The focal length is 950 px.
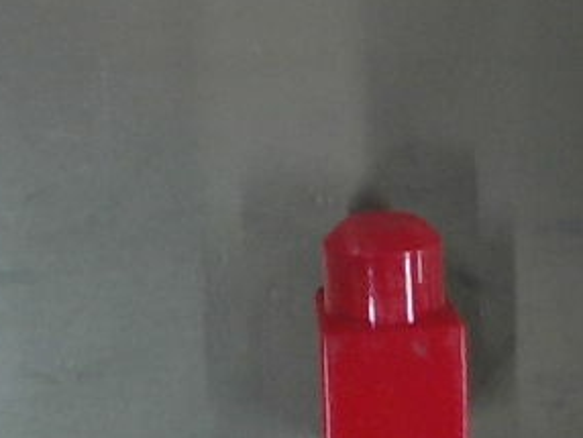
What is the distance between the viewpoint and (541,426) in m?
0.238

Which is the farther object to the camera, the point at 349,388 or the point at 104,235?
the point at 104,235

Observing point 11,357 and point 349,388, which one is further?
point 11,357

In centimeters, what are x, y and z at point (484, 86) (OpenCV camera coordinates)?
(4.5, -3.1, 22.0)

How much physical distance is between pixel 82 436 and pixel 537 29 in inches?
5.77

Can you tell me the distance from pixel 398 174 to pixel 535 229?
0.036 metres

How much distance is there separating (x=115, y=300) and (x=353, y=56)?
3.19 inches

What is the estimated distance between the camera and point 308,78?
21.9cm

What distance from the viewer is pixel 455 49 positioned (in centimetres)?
21.8

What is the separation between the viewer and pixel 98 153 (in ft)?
0.728

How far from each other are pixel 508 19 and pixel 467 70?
0.015 m

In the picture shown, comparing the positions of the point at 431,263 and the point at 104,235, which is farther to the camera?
the point at 104,235

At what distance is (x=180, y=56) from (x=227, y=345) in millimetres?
70

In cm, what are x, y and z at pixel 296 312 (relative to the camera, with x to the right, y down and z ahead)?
(0.1, 2.3, 23.1)

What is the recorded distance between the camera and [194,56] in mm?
217

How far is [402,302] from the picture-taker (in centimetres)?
20.1

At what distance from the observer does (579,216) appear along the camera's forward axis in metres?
0.227

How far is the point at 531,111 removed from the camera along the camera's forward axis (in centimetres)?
22.2

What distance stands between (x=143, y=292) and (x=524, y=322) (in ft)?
0.305

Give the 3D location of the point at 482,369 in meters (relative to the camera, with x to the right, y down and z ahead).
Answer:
(0.047, 0.037, 0.235)

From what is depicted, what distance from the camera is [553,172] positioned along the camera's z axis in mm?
225
